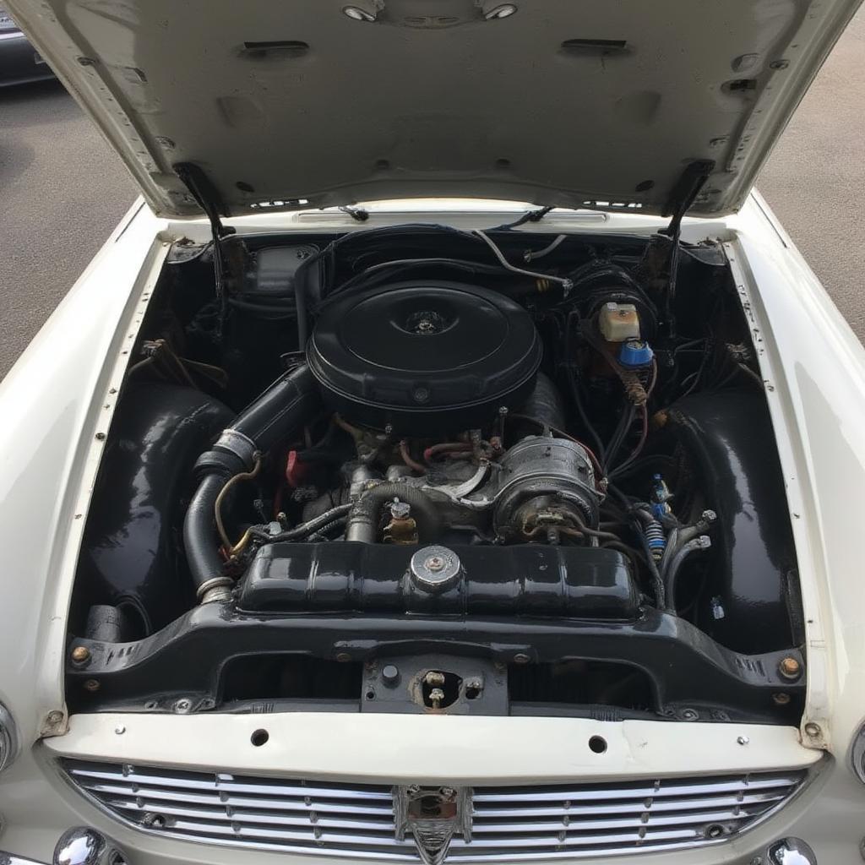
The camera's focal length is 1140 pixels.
For this image, determine the depth of the point at (493, 651). ~1.47 m
1.4 m — is the radiator hose located at (233, 461) closer than that to the camera? Write 1 for yes and 0 for no. 0
Depth reading at the inner fender located at (743, 521)? ~1.65 m
Out of the engine bay and the point at (685, 312), which one is the farther away? the point at (685, 312)
Give an estimate of the distance between the radiator hose located at (233, 461) and the engine bay located at (440, 483). ~0.32 m
